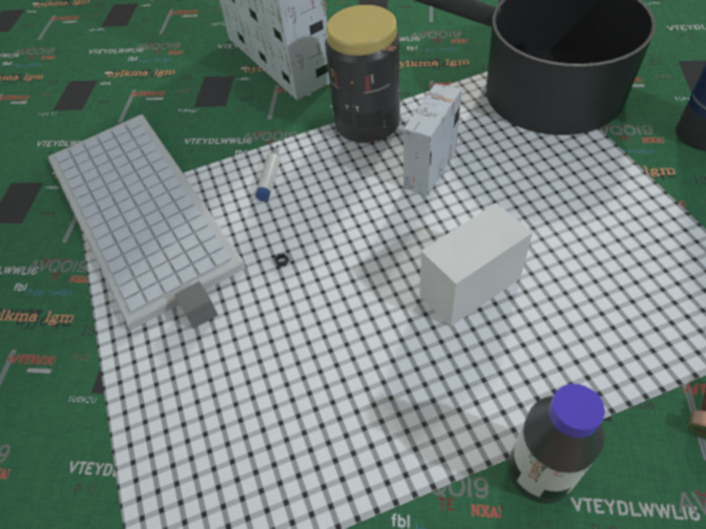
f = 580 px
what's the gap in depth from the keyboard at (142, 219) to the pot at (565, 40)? 130 mm
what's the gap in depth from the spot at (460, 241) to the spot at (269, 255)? 97 mm
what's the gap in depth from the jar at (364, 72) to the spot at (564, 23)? 130 mm
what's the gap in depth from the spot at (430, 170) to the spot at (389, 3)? 269 mm
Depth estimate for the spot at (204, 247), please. 611 mm
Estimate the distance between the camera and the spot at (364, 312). 566 mm
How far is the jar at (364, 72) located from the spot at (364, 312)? 255 mm
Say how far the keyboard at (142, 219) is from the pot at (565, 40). 575 mm
